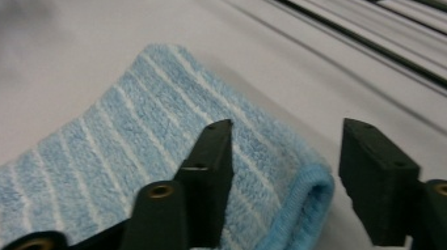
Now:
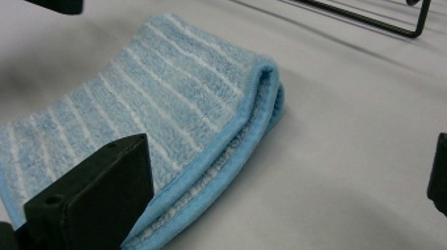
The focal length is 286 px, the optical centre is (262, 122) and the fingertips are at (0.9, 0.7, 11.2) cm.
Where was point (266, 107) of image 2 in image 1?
[312, 230]
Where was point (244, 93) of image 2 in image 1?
[281, 202]
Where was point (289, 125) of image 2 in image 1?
[332, 231]
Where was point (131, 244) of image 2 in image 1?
out of view
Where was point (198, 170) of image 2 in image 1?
out of view
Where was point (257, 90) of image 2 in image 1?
[302, 208]
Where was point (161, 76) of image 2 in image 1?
[163, 142]
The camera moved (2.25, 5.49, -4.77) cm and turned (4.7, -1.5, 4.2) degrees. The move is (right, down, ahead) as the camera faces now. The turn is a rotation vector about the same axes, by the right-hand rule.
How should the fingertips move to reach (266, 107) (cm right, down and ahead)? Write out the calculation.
Match in image 1: (312, 230)
Lens distortion: small
Corrected for the turn = (312, 230) rotated by (-4.7, 1.5, -4.2) degrees = (331, 254)
Shift in y = 254 − 107 = 147 px
Pixels from centre = 254 − 122 = 132 px
Depth = (focal length × move down − pixels from centre × move ahead) / shift = (286 × 5.49 − 132 × (-4.77)) / 147 = (1570.14 − (-629.64)) / 147 = 2199.78 / 147 = 15.0 cm
Right of the camera = (x − centre x) × depth / focal length = (266 − 262) × 15.0 / 286 = 0.2 cm
Down from the camera = (y − centre y) × depth / focal length = (107 − 122) × 15.0 / 286 = -0.8 cm
From the fingertips = (right, down, depth) − fingertips = (0.2, -0.8, 15.0) − (0.9, 0.7, 11.2) = (-0.7, -1.5, 3.8) cm
If I closed now, would that point be between the fingertips? no
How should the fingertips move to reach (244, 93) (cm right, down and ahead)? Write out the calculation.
Match in image 1: (281, 202)
Lens distortion: small
Corrected for the turn = (281, 202) rotated by (-4.7, 1.5, -4.2) degrees = (296, 226)
Shift in y = 226 − 93 = 133 px
Pixels from centre = 226 − 122 = 104 px
Depth = (focal length × move down − pixels from centre × move ahead) / shift = (286 × 5.49 − 104 × (-4.77)) / 133 = (1570.14 − (-496.08)) / 133 = 2066.22 / 133 = 15.5 cm
Right of the camera = (x − centre x) × depth / focal length = (244 − 262) × 15.5 / 286 = -1.0 cm
Down from the camera = (y − centre y) × depth / focal length = (93 − 122) × 15.5 / 286 = -1.6 cm
From the fingertips = (right, down, depth) − fingertips = (-1.0, -1.6, 15.5) − (0.9, 0.7, 11.2) = (-1.9, -2.3, 4.3) cm
If I closed now, would that point be between the fingertips? no
